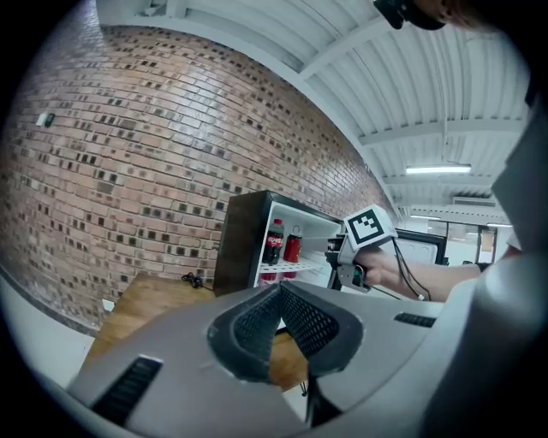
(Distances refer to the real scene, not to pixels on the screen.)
Question: What is the Euclidean distance between the point at (266, 146) and the point at (216, 206)?
Answer: Approximately 55.1 centimeters.

Question: Estimate the real-world distance between the point at (363, 254) and the point at (381, 237).
Answer: Approximately 4.6 centimeters.

Question: Which has the larger depth value, the point at (266, 146) or the point at (338, 287)?
Answer: The point at (266, 146).

